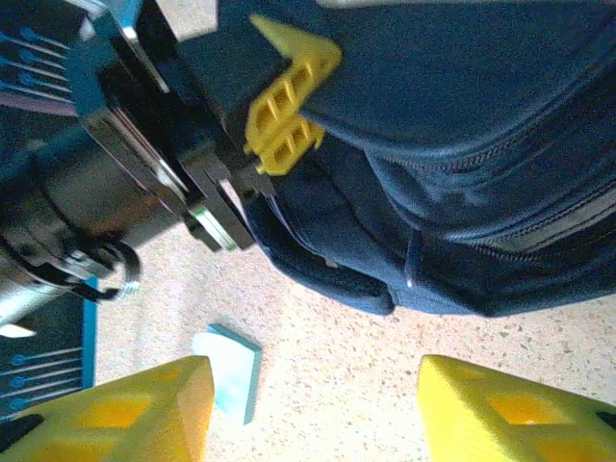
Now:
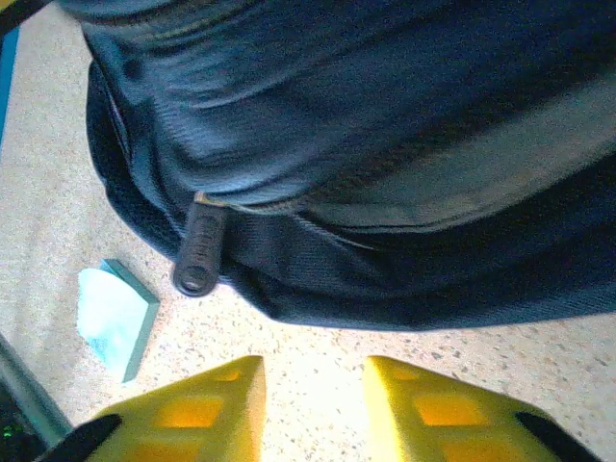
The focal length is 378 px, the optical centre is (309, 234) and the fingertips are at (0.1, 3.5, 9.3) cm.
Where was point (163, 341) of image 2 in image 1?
[271, 382]
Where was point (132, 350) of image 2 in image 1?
[247, 396]
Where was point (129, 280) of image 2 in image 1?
[233, 336]
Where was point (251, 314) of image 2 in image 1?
[344, 339]
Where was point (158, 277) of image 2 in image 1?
[257, 329]
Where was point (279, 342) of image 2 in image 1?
[372, 356]
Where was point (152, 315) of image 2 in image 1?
[258, 361]
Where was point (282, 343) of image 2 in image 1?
[375, 356]
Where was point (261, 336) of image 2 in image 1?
[356, 355]
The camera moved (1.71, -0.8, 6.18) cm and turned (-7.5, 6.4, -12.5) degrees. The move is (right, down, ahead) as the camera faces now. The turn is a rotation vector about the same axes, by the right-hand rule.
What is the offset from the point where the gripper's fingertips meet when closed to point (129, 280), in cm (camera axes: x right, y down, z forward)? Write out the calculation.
In image 1: (233, 336)
Lens distortion: small
With the camera's turn undone = (233, 336) rotated by (7.5, -6.4, 12.5) degrees = (175, 264)
Disparity in x = 175 - 129 = 46 px
Pixels from centre = 175 - 309 = -134 px
Depth = (focal length · move right - pixels from centre · move ahead) / disparity = (378 · 1.71 - (-134) · 6.18) / 46 = (646.38 - (-828.12)) / 46 = 1474.5 / 46 = 32.1 cm
Right of the camera ≈ -15.4 cm
Down from the camera ≈ 3.9 cm
From the fingertips = (right, down, depth) - fingertips = (-15.4, 3.9, 32.1) - (0.1, 3.5, 9.3) = (-15.5, 0.4, 22.8) cm
Would the fingertips close on that exact spot? no
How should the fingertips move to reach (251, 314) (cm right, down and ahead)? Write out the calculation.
In image 1: (344, 339)
Lens distortion: small
With the camera's turn undone = (344, 339) rotated by (7.5, -6.4, 12.5) degrees = (284, 288)
Disparity in x = 284 - 251 = 33 px
Pixels from centre = 284 - 309 = -25 px
Depth = (focal length · move right - pixels from centre · move ahead) / disparity = (378 · 1.71 - (-25) · 6.18) / 33 = (646.38 - (-154.5)) / 33 = 800.88 / 33 = 24.3 cm
Right of the camera = (x - centre x) · depth / focal length = (251 - 309) · 24.3 / 378 = -3.7 cm
Down from the camera = (y - centre y) · depth / focal length = (314 - 234) · 24.3 / 378 = 5.1 cm
From the fingertips = (right, down, depth) - fingertips = (-3.7, 5.1, 24.3) - (0.1, 3.5, 9.3) = (-3.8, 1.6, 15.0) cm
Would the fingertips close on that exact spot? no
